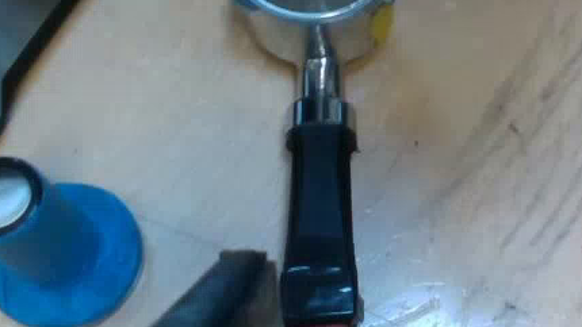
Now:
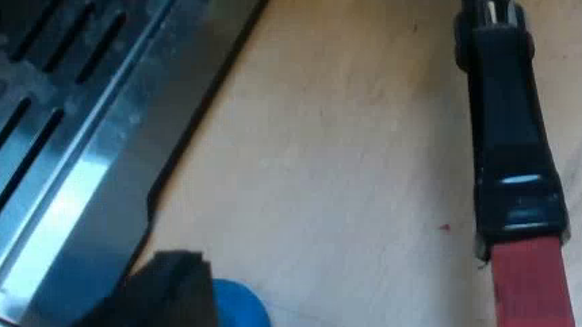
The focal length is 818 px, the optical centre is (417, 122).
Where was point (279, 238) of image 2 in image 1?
[160, 146]
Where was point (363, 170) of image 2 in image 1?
[266, 80]
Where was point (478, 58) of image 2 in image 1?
moved
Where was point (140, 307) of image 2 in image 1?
on the gripper
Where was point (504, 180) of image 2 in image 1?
moved
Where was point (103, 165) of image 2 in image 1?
out of view
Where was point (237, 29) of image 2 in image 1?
out of view
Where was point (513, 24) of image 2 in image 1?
moved
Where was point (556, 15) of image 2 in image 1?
out of view
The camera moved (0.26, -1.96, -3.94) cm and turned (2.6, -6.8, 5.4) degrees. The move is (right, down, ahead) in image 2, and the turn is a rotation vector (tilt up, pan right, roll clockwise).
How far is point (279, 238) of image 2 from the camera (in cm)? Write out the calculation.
In image 1: (160, 146)
Lens distortion: small
Corrected for the turn = (160, 146) rotated by (-2.6, 6.8, -5.4) degrees = (268, 201)
Parallax in y = 201 - 238 = -37 px
Pixels from centre = 201 - 122 = 79 px
Depth = (focal length * move down - pixels from centre * move ahead) / parallax = (818 * (-1.96) - 79 * (-3.94)) / (-37) = (-1603.28 - (-311.26)) / (-37) = -1292.02 / (-37) = 34.9 cm
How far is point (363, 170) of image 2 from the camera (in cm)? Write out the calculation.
In image 1: (266, 80)
Lens distortion: small
Corrected for the turn = (266, 80) rotated by (-2.6, 6.8, -5.4) degrees = (363, 127)
Parallax in y = 127 - 170 = -43 px
Pixels from centre = 127 - 122 = 5 px
Depth = (focal length * move down - pixels from centre * move ahead) / parallax = (818 * (-1.96) - 5 * (-3.94)) / (-43) = (-1603.28 - (-19.7)) / (-43) = -1583.58 / (-43) = 36.8 cm
